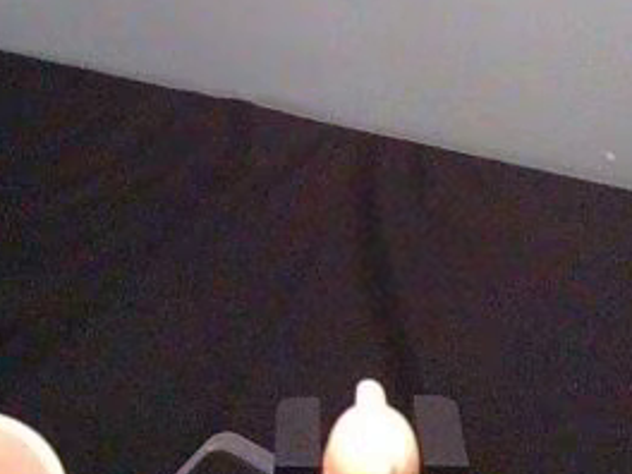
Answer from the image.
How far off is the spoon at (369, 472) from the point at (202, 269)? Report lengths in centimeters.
34.5

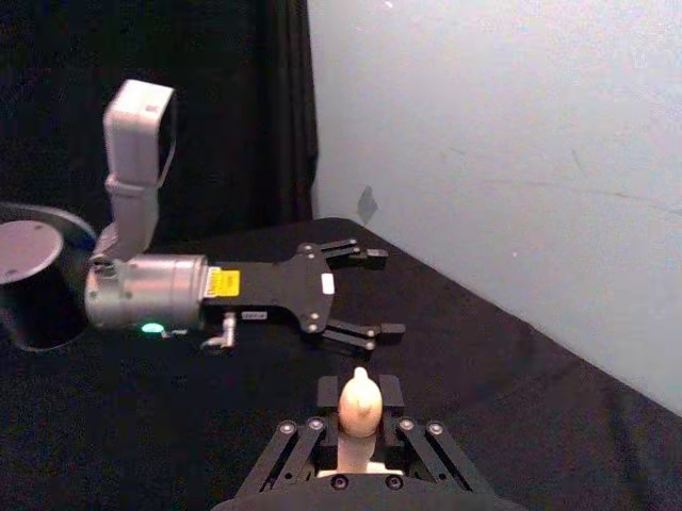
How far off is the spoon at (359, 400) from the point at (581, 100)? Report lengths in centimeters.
39.6

